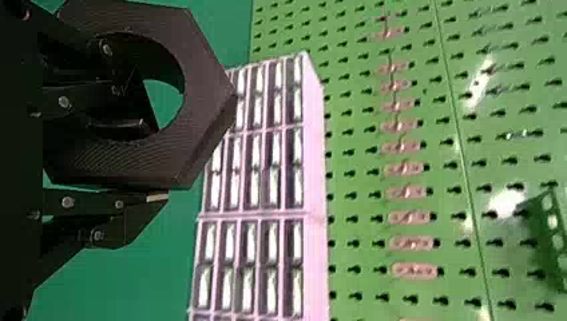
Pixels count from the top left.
- What's the camera depth reading for the spot at column 292, row 137, in cm? Digits only.
= 54.9
- Guess how far the spot at column 411, row 197 is from the lens. Measure in cm. Digits only.
= 57.8
- Using depth, how far is the spot at column 411, row 197 from the spot at column 444, row 225, in cm? Digits only.
= 7.8
